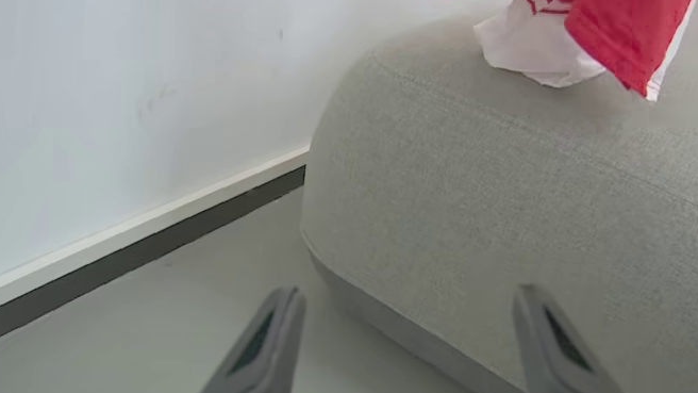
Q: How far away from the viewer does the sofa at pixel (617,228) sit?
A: 369 millimetres
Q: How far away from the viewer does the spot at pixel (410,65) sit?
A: 479 millimetres
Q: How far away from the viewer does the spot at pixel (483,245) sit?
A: 426 millimetres
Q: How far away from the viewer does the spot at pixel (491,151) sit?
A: 418 millimetres
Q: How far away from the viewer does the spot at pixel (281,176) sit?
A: 810 millimetres
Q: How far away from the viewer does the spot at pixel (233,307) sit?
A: 631 millimetres
